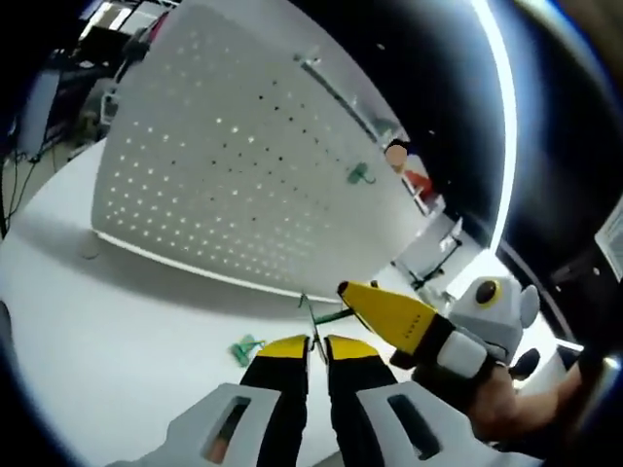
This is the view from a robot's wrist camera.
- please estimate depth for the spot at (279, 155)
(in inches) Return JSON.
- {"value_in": 10.6}
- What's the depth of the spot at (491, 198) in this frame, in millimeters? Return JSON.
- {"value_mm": 2738}
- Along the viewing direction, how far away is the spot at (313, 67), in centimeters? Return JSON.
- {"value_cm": 158.9}
